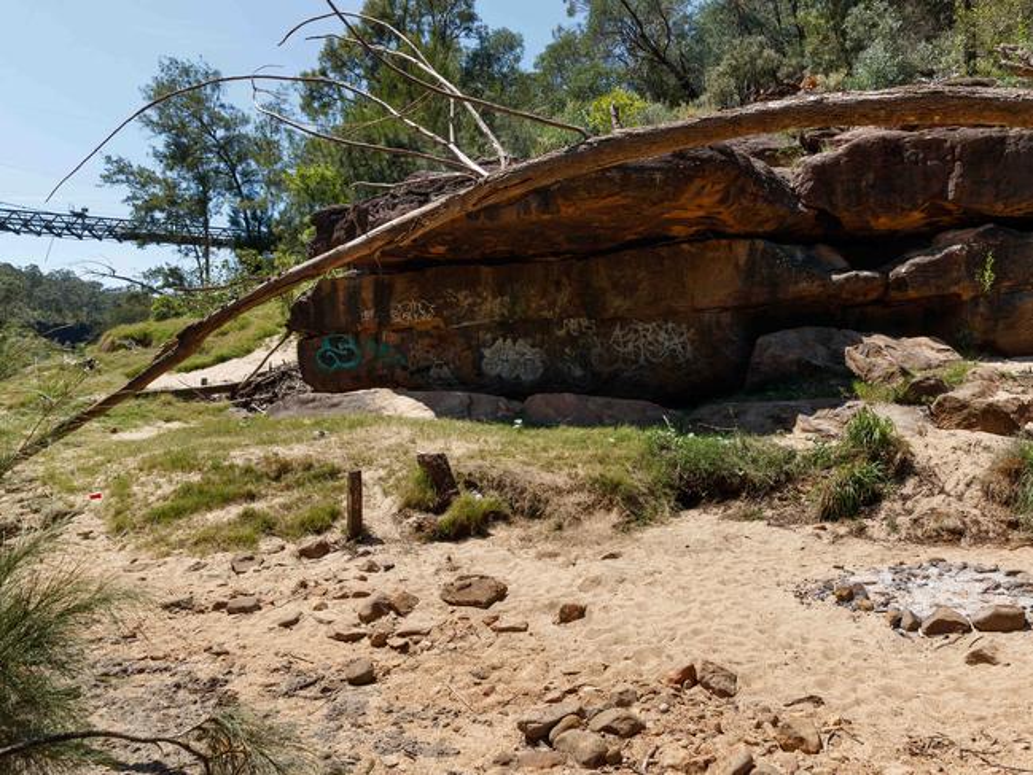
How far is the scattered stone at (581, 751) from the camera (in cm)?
382.8
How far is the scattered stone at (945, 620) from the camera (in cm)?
497.7
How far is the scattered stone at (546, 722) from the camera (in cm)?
410.7
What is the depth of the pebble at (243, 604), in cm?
607.0
